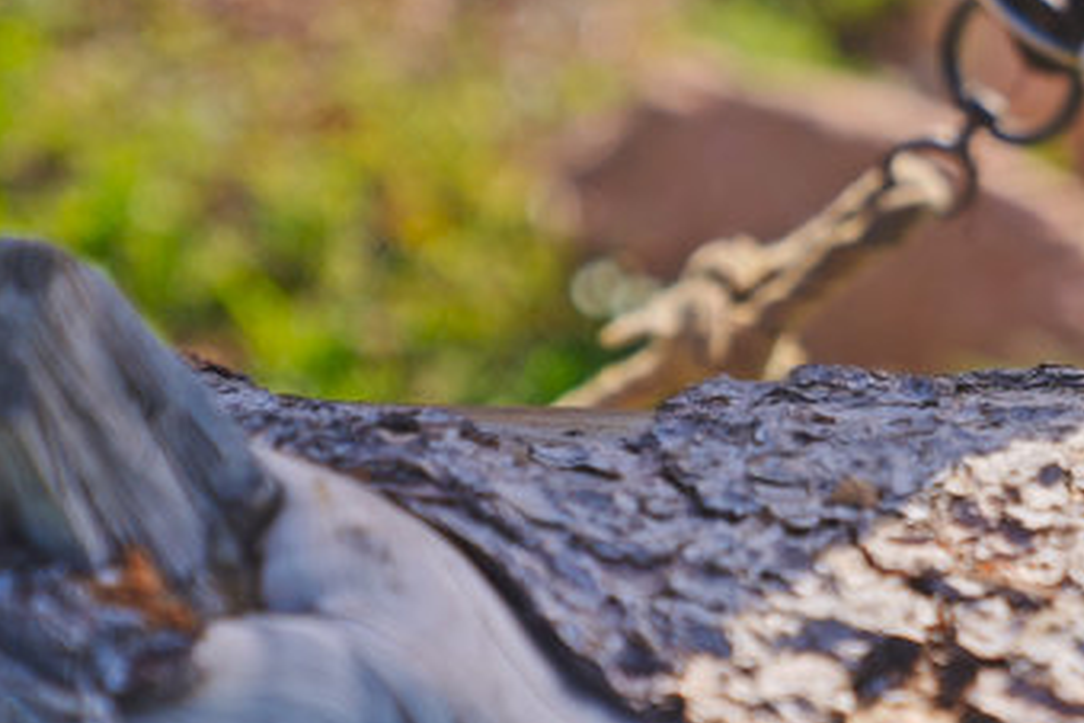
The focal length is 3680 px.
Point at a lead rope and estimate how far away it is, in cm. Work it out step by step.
Pixel: (807, 257)
Opposite edges: (557, 404), (1076, 78)
Apparent size = sqrt((1076 - 557)**2 + (404 - 78)**2) = 613 px
Physical size ~ 20.1 cm
Distance = focal length * physical size / apparent size = 3680 * 20.1 / 613 = 120.7 cm
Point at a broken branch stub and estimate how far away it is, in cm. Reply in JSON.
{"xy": [71, 411], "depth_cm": 70.6}
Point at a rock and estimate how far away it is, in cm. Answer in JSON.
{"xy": [903, 299], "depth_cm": 158.9}
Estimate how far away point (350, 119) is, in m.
1.750
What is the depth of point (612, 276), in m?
1.647
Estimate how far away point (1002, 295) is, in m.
1.577
